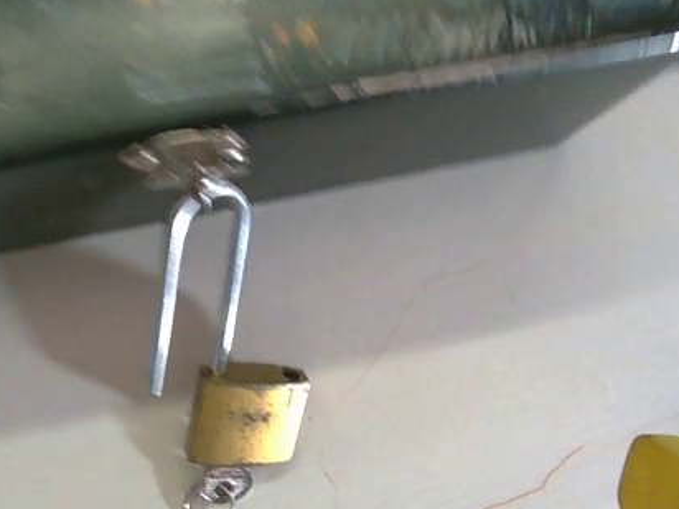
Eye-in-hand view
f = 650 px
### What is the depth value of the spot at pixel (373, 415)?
7.9 inches

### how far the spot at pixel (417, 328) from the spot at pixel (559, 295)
1.8 inches

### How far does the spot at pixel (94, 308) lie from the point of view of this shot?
7.6 inches

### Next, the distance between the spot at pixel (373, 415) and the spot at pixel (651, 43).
4.9 inches

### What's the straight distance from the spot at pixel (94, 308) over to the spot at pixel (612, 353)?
6.4 inches

